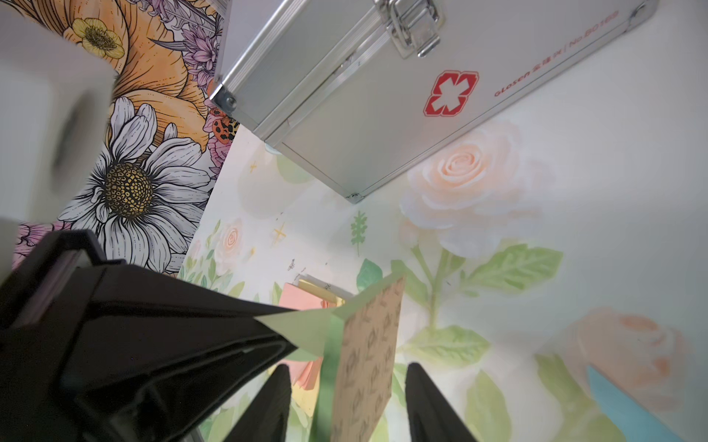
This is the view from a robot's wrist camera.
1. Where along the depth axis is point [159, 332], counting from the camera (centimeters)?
8.7 cm.
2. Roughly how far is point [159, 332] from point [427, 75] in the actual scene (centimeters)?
20.1 cm.
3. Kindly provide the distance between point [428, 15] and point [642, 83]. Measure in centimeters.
15.1 cm.
